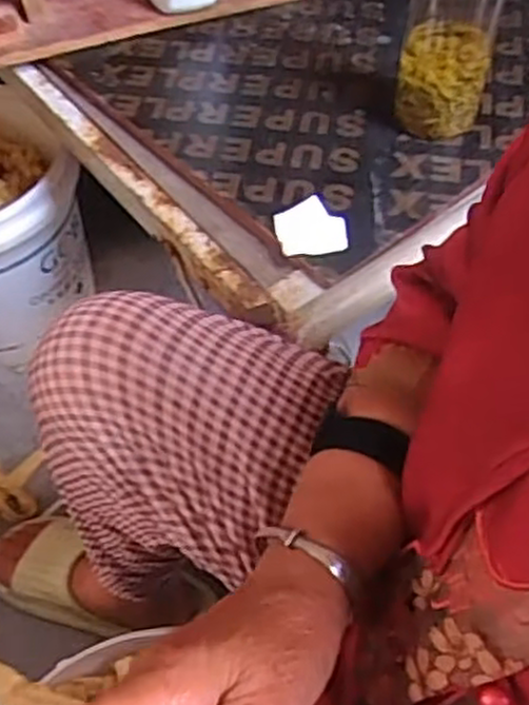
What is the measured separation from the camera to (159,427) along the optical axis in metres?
0.458

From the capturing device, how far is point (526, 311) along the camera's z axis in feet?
0.903

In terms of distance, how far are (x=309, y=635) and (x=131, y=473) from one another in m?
0.192

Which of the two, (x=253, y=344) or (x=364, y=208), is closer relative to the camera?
(x=253, y=344)

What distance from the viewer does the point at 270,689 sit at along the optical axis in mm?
293

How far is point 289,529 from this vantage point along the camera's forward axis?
353 mm

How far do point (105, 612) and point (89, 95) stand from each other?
0.498 metres

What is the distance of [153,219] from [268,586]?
39.3 cm

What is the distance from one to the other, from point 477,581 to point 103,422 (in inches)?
9.86

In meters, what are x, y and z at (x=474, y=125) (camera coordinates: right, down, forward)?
(0.181, -0.196, 0.684)

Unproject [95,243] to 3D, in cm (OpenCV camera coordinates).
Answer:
(-24.0, -15.4, 109.2)

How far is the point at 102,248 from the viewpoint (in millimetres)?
1087

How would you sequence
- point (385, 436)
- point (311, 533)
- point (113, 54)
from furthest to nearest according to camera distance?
1. point (113, 54)
2. point (385, 436)
3. point (311, 533)

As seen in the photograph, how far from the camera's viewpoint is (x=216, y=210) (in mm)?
643

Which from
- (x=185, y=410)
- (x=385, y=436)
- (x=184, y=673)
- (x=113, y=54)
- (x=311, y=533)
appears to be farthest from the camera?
(x=113, y=54)

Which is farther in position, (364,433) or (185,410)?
(185,410)

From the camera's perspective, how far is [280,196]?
0.636 meters

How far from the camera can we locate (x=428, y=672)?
30.0 centimetres

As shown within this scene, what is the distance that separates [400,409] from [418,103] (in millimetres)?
361

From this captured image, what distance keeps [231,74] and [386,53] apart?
0.152 meters

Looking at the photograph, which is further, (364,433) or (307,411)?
(307,411)

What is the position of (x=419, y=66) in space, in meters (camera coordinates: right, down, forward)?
(0.126, -0.234, 0.642)

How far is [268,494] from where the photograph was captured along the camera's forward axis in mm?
470
